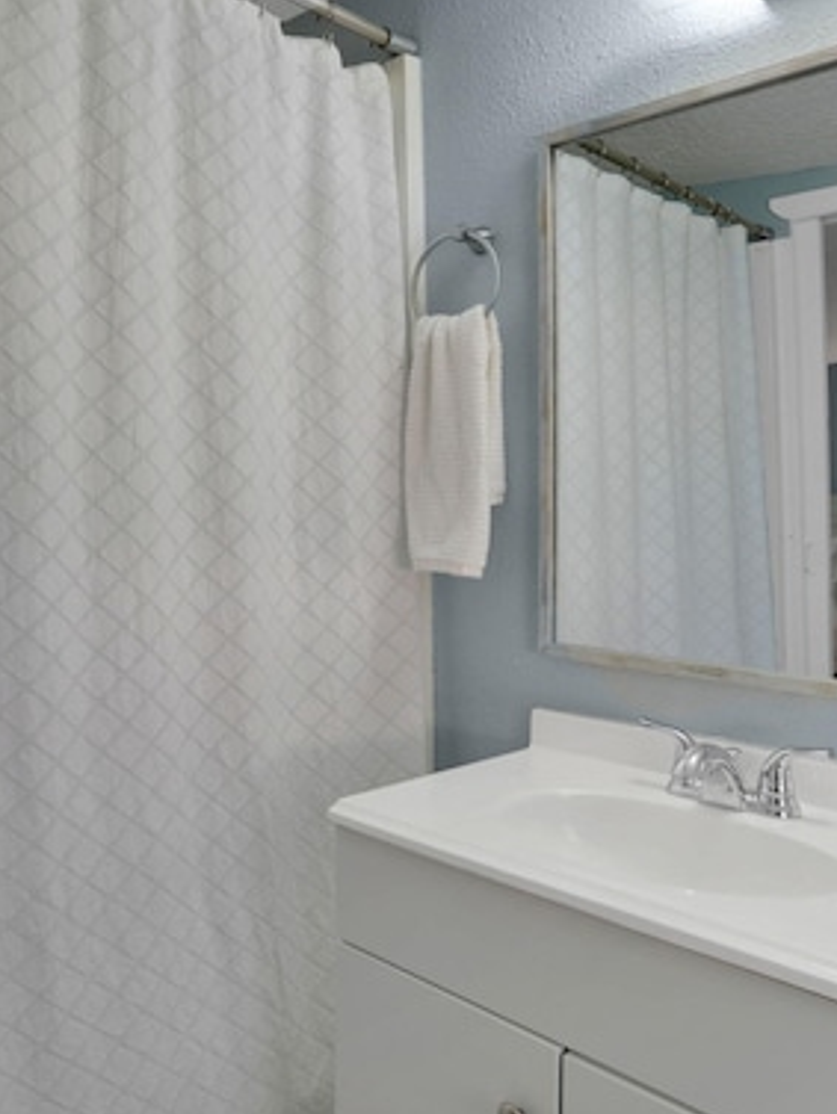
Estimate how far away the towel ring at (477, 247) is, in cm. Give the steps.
Edge pixels: (488, 226), (488, 310)
Real size ≈ 15.1 cm
Size in the image = 310 − 226 = 84 px
Focal length ≈ 990 px
Distance from the camera = focal length × real size ÷ size in the image = 990 × 15.1 ÷ 84 = 178.0 cm
